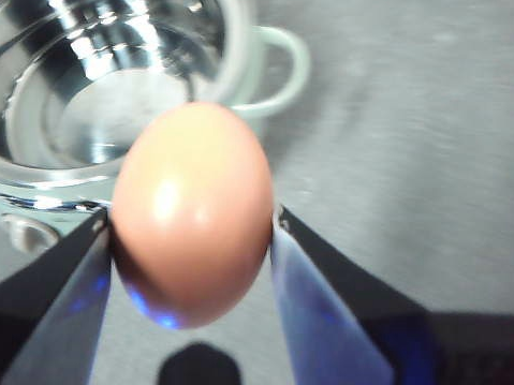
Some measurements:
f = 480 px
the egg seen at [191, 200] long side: 5cm
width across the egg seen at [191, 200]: 4cm
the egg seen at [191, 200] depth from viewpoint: 11cm
